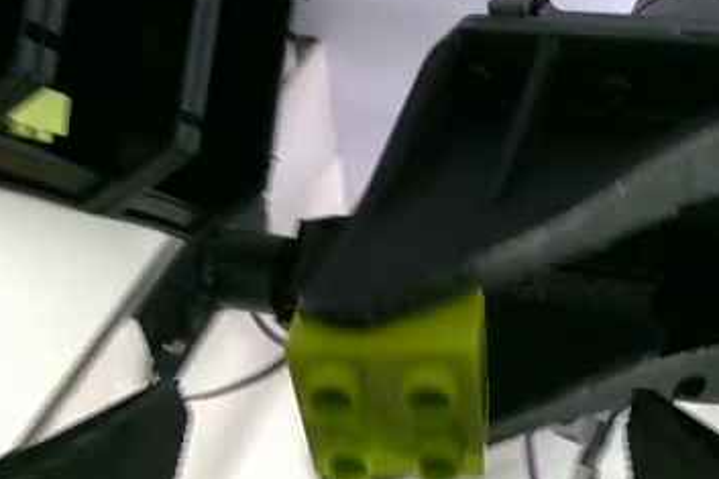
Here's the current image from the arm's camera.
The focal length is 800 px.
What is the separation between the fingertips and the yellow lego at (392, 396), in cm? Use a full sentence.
Measured at the fingertips, my distance to the yellow lego at (392, 396) is 2.3 cm.

